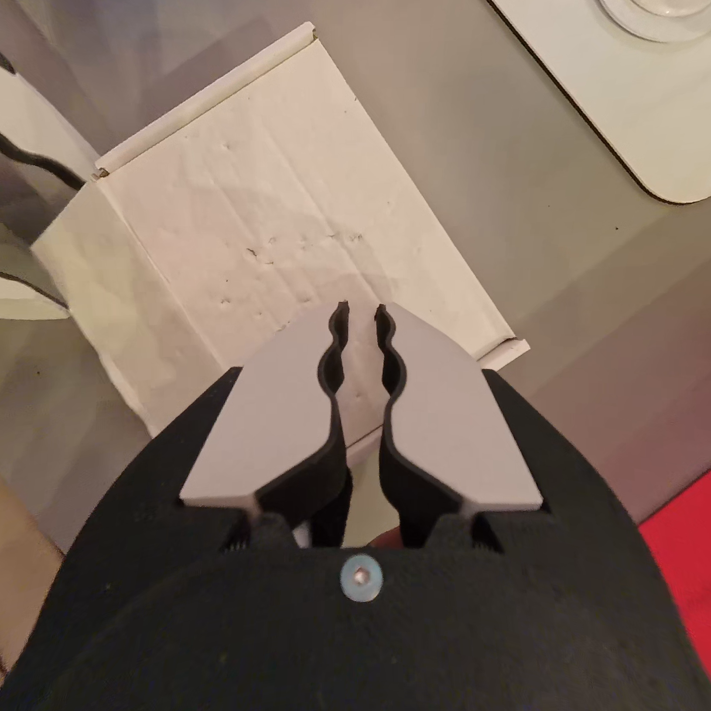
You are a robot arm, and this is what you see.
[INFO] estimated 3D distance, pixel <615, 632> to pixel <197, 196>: 6.5 in
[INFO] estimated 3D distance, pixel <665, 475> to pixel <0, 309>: 12.9 in
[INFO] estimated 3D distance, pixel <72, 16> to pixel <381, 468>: 11.2 in
